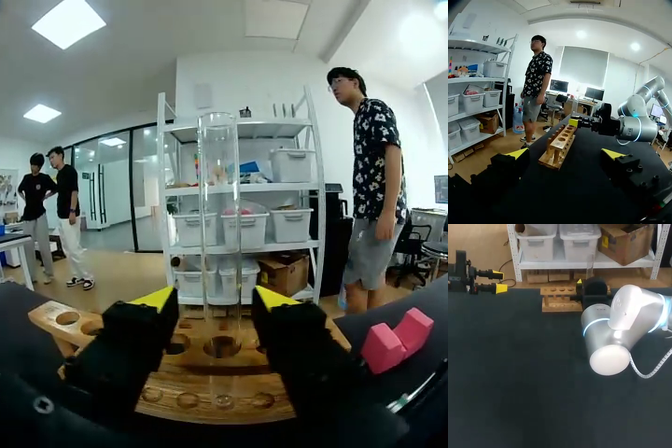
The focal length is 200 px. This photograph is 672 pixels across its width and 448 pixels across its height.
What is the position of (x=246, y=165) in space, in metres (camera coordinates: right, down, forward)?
(0.189, -0.480, 1.571)

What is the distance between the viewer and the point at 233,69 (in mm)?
1587

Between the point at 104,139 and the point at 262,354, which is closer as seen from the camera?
the point at 262,354

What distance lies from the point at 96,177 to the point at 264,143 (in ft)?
11.355

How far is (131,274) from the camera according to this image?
2290mm

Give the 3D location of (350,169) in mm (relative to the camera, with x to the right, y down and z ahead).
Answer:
(1279, -538, 1639)

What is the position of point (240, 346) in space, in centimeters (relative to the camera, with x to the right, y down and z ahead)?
(1.0, 7.2, 9.9)

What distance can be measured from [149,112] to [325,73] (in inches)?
115.15

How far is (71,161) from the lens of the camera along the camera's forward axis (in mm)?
3376

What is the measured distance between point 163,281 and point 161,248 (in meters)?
1.341

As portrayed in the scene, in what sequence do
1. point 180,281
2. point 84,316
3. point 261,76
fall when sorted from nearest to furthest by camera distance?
point 84,316
point 180,281
point 261,76

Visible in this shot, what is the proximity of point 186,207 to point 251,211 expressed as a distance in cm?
80.8

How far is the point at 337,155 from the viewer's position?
5.370ft

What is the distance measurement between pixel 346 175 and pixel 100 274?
319.7 cm

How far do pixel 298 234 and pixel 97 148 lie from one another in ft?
13.340

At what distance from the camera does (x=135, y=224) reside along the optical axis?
3.336 metres

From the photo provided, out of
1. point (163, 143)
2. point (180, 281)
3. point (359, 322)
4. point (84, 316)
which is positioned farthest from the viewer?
point (180, 281)

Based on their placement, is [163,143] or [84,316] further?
[163,143]

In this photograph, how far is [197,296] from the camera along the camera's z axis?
57.12 inches

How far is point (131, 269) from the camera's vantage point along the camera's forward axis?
98.02 inches

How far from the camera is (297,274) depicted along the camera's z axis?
4.474 feet

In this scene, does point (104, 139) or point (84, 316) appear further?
point (104, 139)

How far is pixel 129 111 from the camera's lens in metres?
2.939
